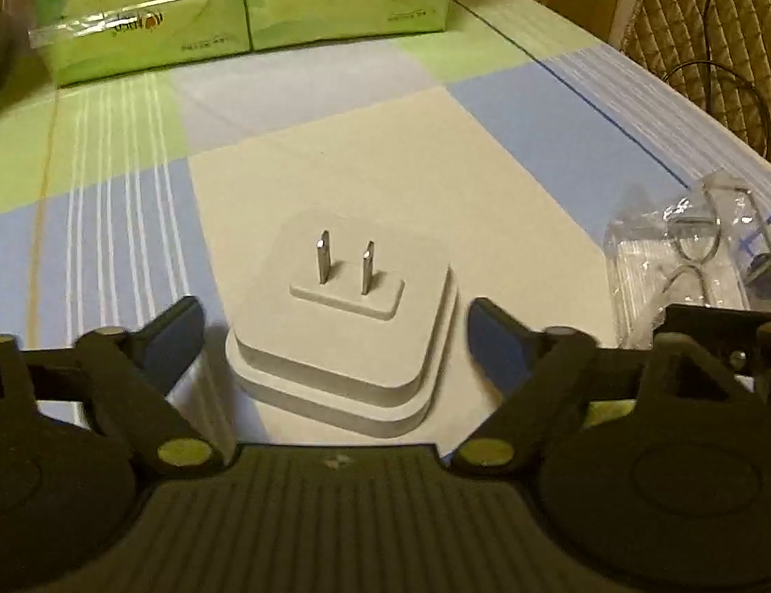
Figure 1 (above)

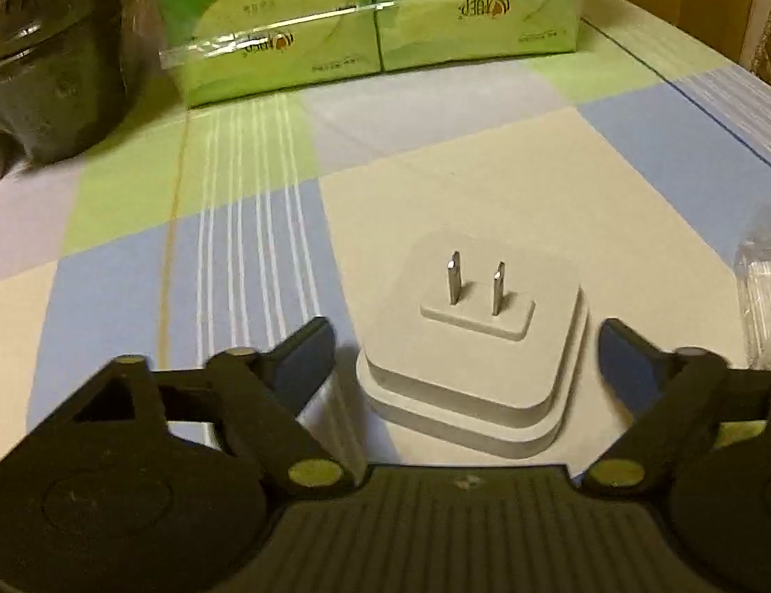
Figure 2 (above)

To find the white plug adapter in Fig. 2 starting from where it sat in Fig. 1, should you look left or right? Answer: right
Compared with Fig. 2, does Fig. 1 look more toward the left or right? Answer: right
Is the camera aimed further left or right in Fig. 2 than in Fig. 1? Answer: left
